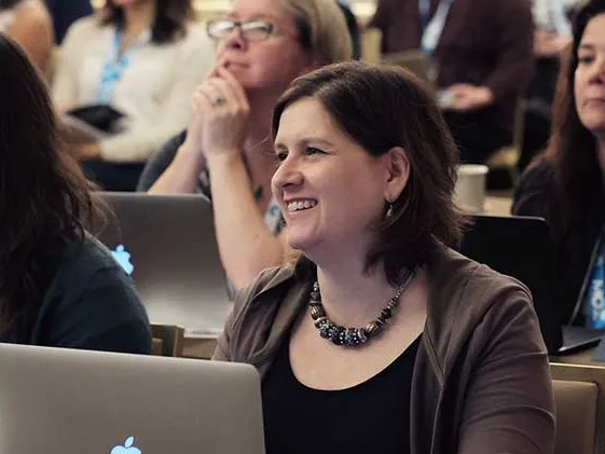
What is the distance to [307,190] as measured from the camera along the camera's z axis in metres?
2.54

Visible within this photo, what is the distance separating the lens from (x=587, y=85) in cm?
377

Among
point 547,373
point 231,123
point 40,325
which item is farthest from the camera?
point 231,123

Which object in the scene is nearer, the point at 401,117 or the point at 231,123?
the point at 401,117

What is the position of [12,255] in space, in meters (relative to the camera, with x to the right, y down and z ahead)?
(-0.44, 0.04, 2.93)

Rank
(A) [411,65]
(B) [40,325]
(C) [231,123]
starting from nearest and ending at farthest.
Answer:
(B) [40,325] < (C) [231,123] < (A) [411,65]

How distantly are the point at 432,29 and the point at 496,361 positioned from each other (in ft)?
17.2

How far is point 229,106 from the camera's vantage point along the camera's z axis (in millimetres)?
3857

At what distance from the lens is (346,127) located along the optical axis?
256cm

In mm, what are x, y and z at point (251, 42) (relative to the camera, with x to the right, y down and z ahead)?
(-105, -381, 3956)

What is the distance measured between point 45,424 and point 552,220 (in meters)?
1.84

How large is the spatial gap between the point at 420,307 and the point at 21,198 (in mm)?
745

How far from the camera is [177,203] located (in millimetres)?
3662

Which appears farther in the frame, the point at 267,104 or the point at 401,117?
the point at 267,104

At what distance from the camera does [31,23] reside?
22.3ft

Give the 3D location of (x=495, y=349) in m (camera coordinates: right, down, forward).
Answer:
(0.25, 0.16, 2.45)

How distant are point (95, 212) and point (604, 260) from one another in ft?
3.89

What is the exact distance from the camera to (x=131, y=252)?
12.1ft

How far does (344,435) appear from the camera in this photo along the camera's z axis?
251 cm

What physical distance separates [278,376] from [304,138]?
12.6 inches

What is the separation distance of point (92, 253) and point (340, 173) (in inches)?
22.8

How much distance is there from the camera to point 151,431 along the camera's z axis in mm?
2113

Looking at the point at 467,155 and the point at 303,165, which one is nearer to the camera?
the point at 303,165
